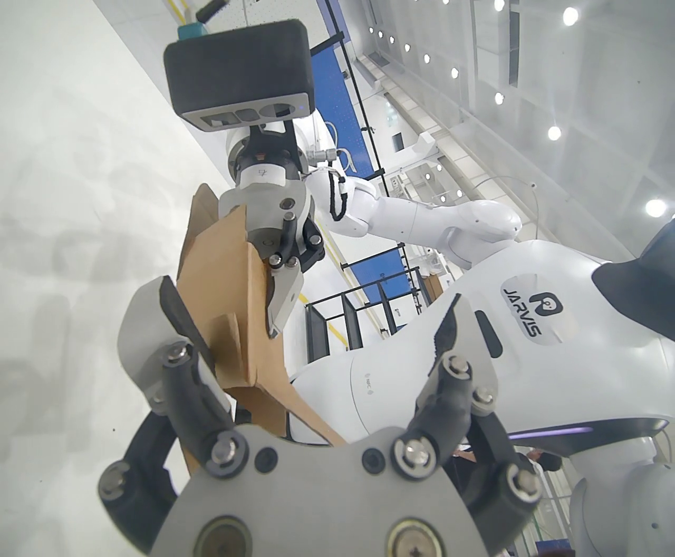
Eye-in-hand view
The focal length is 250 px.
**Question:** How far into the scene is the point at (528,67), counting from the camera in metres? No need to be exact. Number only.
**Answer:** 3.2

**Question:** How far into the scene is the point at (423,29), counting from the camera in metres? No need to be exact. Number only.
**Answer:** 4.6

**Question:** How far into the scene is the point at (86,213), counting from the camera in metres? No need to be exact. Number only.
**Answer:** 0.3

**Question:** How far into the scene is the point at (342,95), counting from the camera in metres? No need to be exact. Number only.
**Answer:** 2.5

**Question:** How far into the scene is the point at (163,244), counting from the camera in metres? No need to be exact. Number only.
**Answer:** 0.4

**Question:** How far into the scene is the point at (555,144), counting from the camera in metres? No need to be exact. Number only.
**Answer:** 3.3

